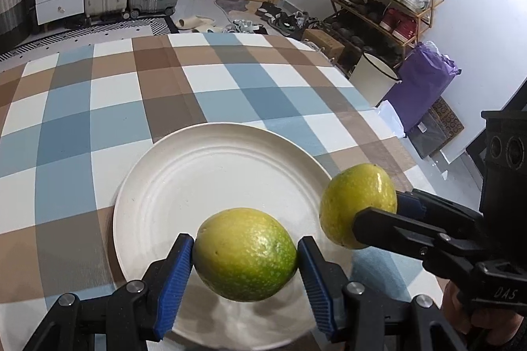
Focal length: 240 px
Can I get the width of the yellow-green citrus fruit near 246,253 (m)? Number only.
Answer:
0.05
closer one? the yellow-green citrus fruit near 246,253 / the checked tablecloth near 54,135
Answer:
yellow-green citrus fruit
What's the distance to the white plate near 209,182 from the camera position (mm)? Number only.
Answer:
216
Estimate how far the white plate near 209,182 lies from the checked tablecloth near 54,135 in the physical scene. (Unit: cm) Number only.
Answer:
18
